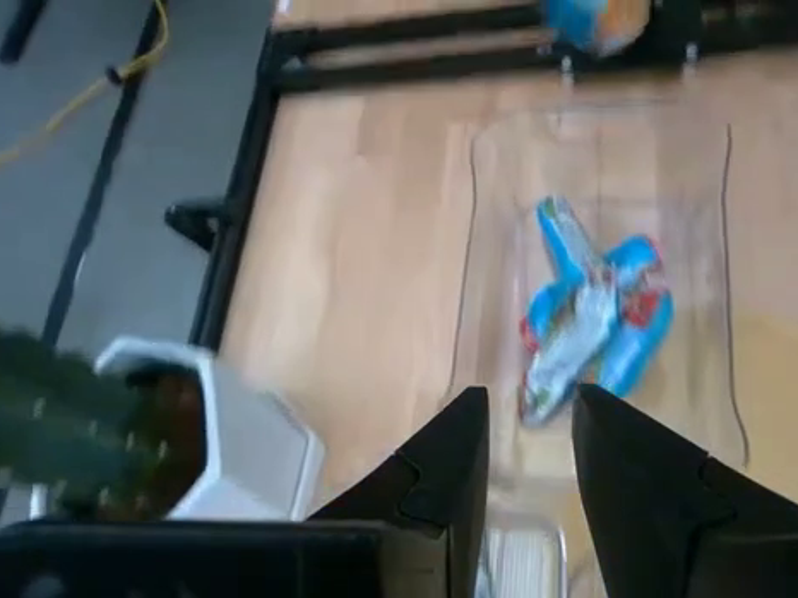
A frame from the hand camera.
left/right + up/down from the gripper's centerline to the potted cactus at <112, 434>
[inches] No need to be exact. Shift it 8 inches left and 4 inches down.
What advance is still needed to bring the fingertips level with the potted cactus at <112, 434>, in inches? No need to be exact. 6 inches or so.
